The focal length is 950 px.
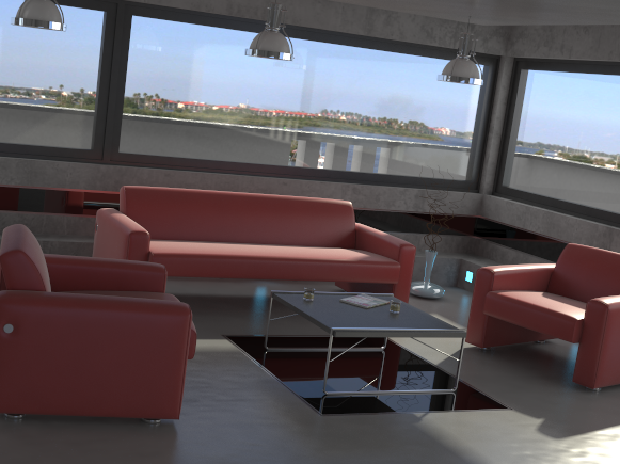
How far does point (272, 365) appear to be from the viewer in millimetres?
6482

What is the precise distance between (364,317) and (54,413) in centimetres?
231

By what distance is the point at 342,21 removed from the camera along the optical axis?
9.34 meters

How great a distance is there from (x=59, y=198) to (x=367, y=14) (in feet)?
11.6

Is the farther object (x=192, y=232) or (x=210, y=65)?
(x=210, y=65)

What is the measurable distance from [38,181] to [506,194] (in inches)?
196

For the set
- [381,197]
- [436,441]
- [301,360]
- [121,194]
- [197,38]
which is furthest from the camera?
[381,197]

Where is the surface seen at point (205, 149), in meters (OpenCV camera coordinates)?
(-1.01, -0.80, 9.13)

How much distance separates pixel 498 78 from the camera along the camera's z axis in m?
10.4

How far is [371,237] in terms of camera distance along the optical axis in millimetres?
8623

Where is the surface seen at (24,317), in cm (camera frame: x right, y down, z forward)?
(-146, 44, 475)

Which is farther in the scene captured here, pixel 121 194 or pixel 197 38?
pixel 197 38

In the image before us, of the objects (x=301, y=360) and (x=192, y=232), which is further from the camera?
(x=192, y=232)

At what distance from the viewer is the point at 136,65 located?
28.4 feet

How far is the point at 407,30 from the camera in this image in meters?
9.68

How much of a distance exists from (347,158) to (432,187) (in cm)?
107

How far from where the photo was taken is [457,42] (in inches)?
393

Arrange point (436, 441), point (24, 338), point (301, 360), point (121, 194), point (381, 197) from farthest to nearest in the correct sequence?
point (381, 197) > point (121, 194) > point (301, 360) > point (436, 441) > point (24, 338)

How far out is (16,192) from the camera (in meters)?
8.25

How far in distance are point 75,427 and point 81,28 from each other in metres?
4.57

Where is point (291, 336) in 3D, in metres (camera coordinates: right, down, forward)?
(-0.14, 0.80, 7.29)

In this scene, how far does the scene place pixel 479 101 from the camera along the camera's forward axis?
10435 mm

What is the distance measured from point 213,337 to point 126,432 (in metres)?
2.05
